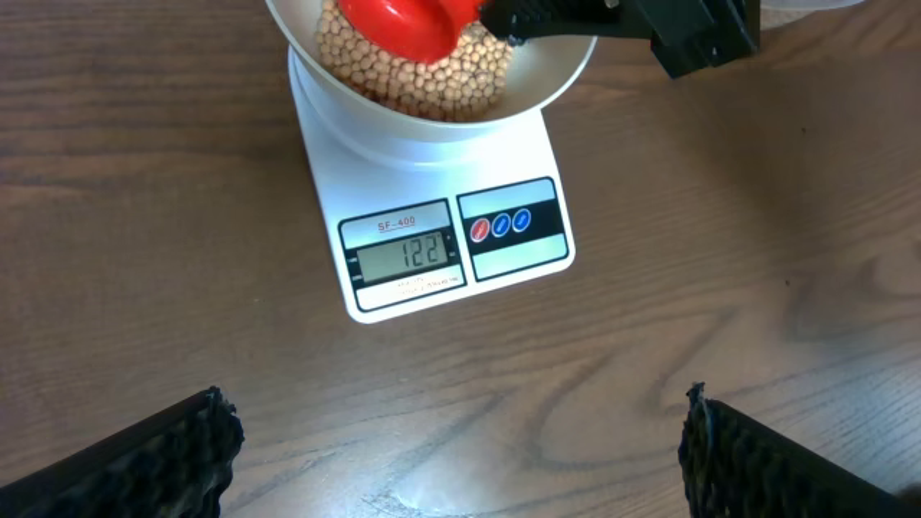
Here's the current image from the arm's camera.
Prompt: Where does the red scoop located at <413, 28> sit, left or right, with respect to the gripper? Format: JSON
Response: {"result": "left"}

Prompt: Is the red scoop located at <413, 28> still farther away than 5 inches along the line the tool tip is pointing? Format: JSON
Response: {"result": true}

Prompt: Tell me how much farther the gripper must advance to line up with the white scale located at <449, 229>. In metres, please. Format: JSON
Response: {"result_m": 0.195}

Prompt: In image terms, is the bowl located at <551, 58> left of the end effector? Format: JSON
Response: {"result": false}

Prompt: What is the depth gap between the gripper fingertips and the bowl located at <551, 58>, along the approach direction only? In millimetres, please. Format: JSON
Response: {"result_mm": 202}

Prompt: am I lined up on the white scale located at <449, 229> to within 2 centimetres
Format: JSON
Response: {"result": false}

